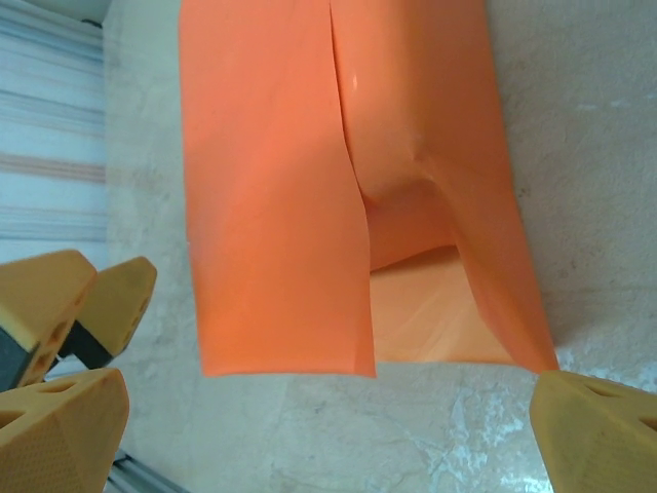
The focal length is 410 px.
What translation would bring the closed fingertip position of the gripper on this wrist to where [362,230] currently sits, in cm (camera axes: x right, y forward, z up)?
(1.0, 2.7, 3.8)

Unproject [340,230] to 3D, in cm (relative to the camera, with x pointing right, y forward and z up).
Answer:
(0.4, 12.7, 0.4)

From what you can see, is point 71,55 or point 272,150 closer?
point 272,150

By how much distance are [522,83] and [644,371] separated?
0.361 feet

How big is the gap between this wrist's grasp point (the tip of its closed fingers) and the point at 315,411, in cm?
16.7

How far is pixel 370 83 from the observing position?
0.382 feet

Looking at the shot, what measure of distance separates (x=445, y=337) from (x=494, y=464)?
5.3 cm

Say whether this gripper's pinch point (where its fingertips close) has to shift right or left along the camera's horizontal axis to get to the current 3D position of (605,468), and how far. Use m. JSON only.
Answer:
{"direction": "right", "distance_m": 0.049}

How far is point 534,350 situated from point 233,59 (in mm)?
171

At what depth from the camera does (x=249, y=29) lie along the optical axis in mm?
175

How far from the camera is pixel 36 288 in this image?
148 mm

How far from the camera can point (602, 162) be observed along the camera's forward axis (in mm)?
136

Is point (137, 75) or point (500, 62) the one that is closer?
point (500, 62)

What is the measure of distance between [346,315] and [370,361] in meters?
0.01

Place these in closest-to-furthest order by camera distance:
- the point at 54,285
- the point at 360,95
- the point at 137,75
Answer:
the point at 360,95 < the point at 54,285 < the point at 137,75

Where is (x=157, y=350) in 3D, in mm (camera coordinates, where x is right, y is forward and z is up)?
(-192, 460, -122)

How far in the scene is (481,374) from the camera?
0.17m

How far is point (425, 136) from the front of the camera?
0.11m

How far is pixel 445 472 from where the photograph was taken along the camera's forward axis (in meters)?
0.18

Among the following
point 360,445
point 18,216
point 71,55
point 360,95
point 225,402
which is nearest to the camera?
point 360,95

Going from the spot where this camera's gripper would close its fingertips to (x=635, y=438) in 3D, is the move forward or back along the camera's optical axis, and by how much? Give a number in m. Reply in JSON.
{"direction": "back", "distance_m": 0.030}

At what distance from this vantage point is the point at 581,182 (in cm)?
14.1

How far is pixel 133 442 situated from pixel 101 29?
0.70m

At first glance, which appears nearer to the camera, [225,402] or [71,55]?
[225,402]

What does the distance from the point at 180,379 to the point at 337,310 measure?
1.107 feet

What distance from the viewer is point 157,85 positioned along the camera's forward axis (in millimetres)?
483

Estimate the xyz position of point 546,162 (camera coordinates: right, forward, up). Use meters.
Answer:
(0.082, 0.150, 0.030)
